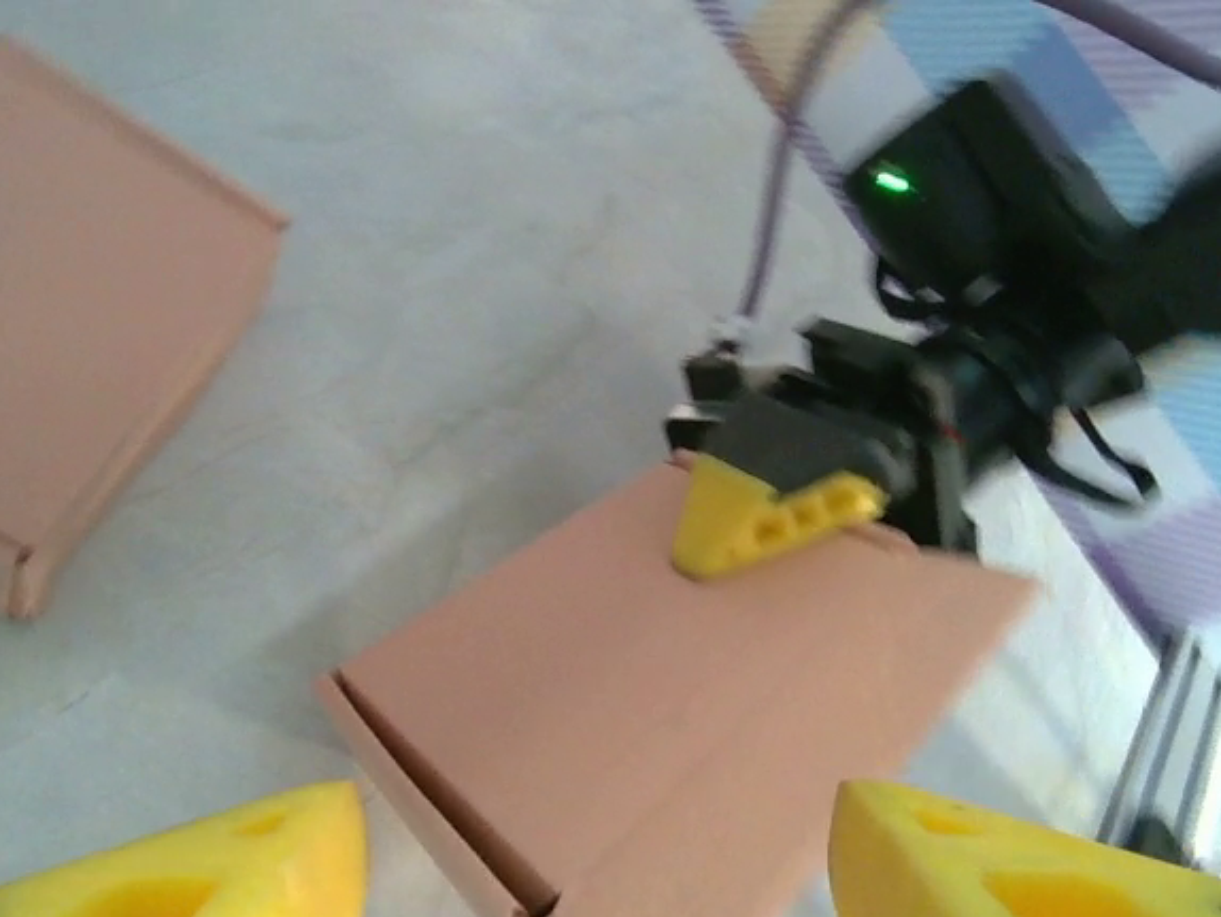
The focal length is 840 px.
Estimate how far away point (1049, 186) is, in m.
0.283
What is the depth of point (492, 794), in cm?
20.5
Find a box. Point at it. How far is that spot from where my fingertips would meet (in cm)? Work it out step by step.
Where the fingertips would meet: pixel (599, 829), depth ≈ 9.3 cm
Box: pixel (615, 743), depth ≈ 21.3 cm
Ahead = object depth - fingertip depth = 21.3 - 9.3 = 12.0 cm
Right of the fingertips ≈ 0.5 cm
Down from the fingertips ≈ 2.3 cm
Distance = √(ahead² + right² + down²) = √(12.0² + 0.5² + 2.3²) = 12.2 cm
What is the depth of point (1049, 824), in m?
0.453
